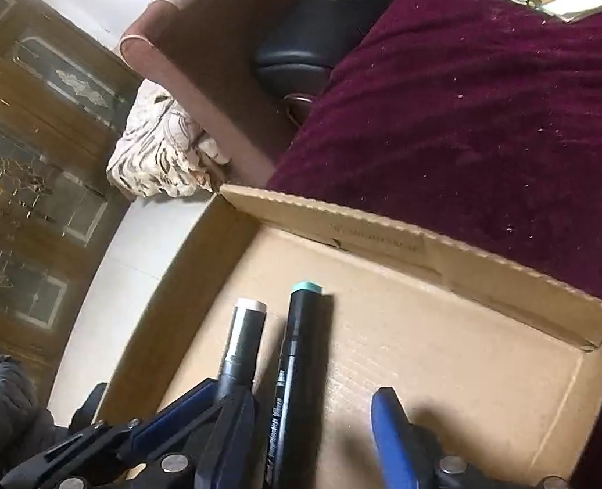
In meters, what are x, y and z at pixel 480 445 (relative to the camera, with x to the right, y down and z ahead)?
(0.069, 0.073, 0.106)

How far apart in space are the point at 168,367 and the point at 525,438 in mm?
191

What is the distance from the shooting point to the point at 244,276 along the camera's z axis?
208mm

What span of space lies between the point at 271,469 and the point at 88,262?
2954mm

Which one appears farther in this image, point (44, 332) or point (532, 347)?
point (44, 332)

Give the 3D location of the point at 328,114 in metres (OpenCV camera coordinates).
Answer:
(0.020, -0.099, 0.257)

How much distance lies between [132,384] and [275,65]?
3.597 feet

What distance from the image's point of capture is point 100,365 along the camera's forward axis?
1.907 m

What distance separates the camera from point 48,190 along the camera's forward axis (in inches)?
88.26

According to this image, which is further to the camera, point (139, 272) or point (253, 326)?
point (139, 272)

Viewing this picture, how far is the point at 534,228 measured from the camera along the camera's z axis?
0.139m

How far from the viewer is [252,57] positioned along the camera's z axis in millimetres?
1108

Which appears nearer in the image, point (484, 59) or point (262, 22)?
point (484, 59)

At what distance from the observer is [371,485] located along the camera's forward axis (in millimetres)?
117

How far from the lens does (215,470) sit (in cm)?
7.0

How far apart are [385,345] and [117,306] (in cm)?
230.0

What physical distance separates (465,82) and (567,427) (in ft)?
0.684

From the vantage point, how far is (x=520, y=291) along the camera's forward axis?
103 mm

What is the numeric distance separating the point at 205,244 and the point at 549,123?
0.210m

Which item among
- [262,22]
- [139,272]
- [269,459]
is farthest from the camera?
[139,272]

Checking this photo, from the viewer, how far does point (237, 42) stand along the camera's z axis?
1055 mm

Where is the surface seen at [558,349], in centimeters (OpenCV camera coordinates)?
(9.9, 3.6, 10.7)

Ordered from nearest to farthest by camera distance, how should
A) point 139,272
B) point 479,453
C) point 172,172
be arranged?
point 479,453 → point 172,172 → point 139,272
